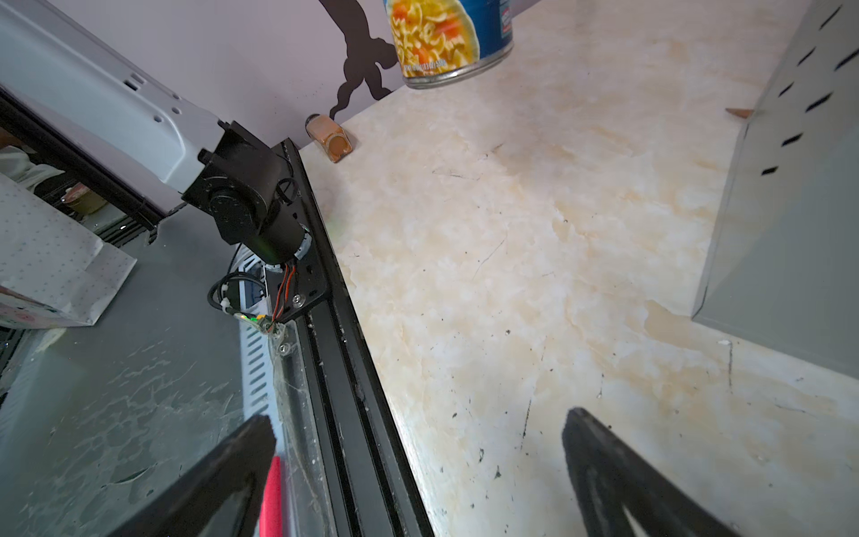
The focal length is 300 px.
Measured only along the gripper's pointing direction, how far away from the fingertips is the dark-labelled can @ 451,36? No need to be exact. About 16 centimeters
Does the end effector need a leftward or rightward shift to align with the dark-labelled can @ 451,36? Right
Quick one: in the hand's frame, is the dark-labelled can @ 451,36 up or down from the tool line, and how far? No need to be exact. Up by 12 centimeters
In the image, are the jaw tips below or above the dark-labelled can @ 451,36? Below
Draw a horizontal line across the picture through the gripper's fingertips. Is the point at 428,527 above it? No
